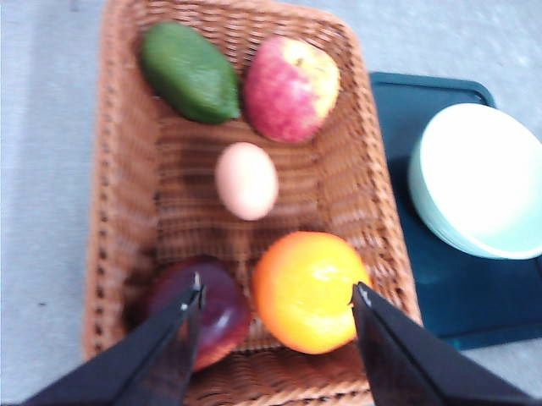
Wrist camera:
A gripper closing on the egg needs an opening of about 1.8 inches.
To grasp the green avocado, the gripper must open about 2.1 inches.
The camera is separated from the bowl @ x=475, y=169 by 14.6 inches.
